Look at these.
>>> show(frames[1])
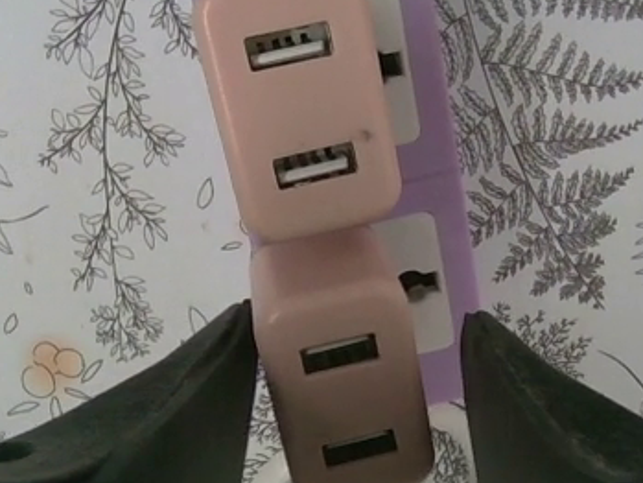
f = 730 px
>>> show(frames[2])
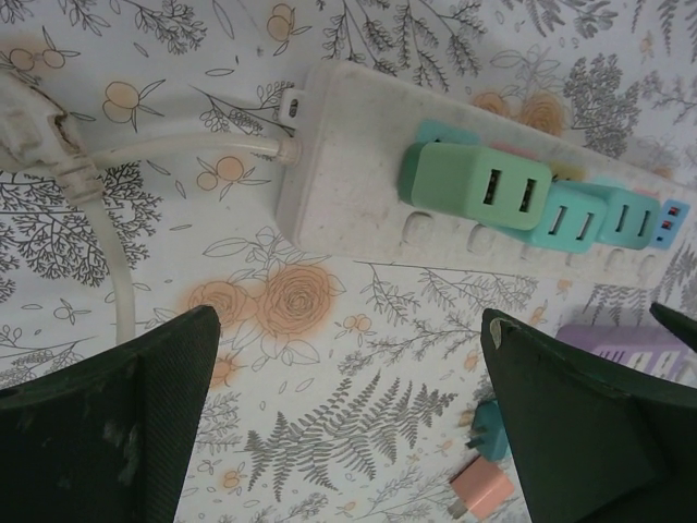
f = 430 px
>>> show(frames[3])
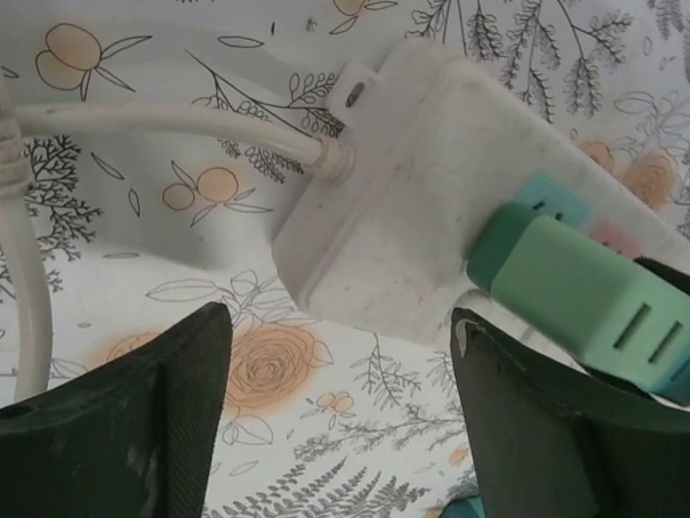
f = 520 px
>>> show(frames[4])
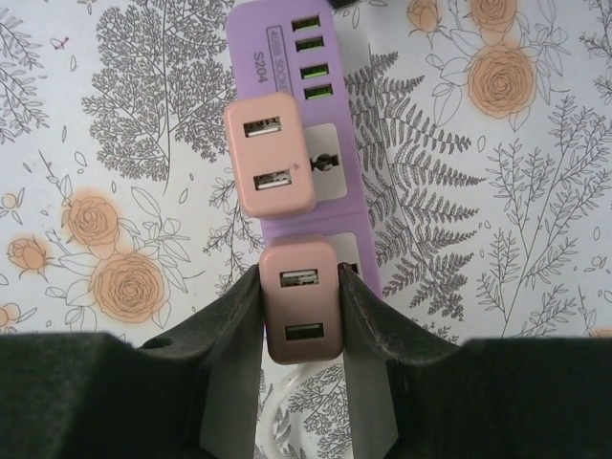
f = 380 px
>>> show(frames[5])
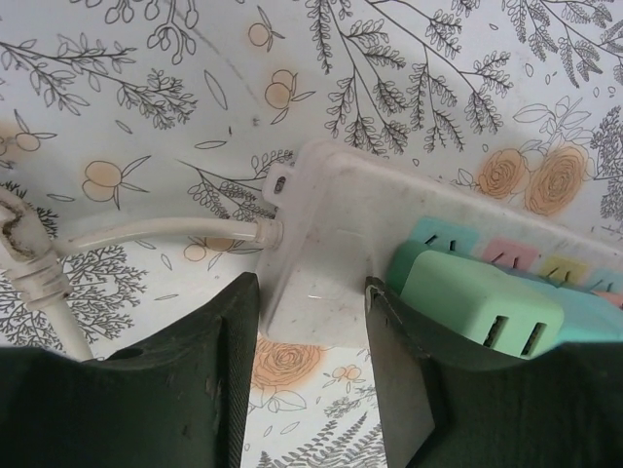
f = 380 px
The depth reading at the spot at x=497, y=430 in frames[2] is 32.3 cm.
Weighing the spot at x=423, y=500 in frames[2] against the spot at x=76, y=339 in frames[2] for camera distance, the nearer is the spot at x=76, y=339 in frames[2].
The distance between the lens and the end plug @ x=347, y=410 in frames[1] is 12.1 cm.
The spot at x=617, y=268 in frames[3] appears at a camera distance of 11.9 cm.
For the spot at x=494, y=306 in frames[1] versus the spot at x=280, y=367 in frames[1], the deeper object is the spot at x=494, y=306 in frames[1].
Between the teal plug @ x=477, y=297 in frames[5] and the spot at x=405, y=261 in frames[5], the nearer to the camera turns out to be the teal plug @ x=477, y=297 in frames[5].
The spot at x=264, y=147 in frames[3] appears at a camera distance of 13.3 cm.
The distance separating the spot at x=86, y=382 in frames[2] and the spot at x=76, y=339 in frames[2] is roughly 12.5 cm.
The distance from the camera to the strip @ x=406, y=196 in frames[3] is 13.3 cm.
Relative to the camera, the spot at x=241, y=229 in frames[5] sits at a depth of 14.9 cm.
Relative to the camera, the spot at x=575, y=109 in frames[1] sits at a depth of 18.6 cm.
